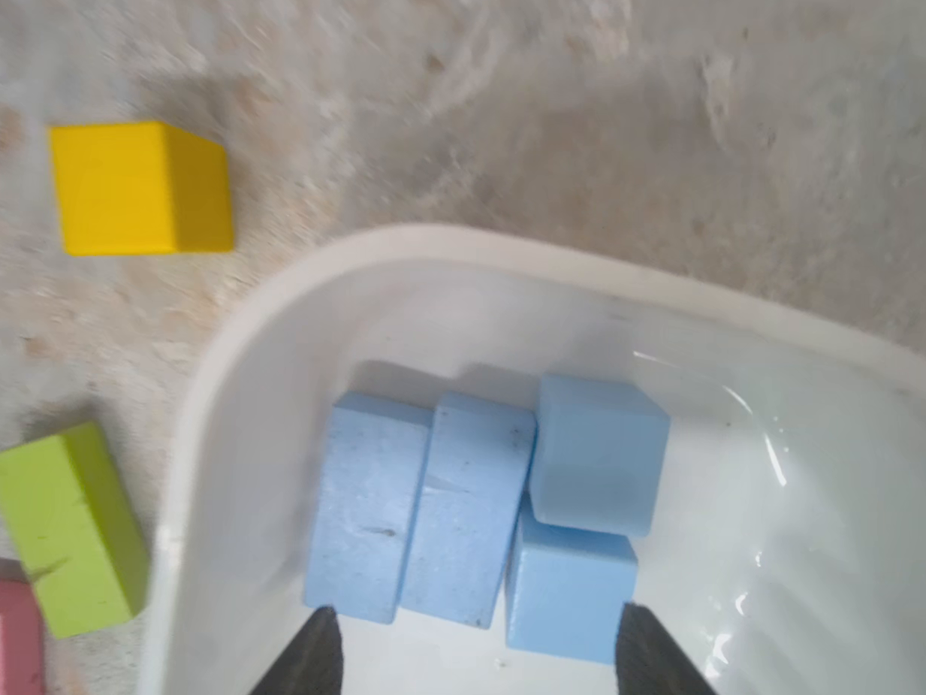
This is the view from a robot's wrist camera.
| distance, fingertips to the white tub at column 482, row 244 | 7 centimetres |
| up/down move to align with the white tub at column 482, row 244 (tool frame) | 6 centimetres up |
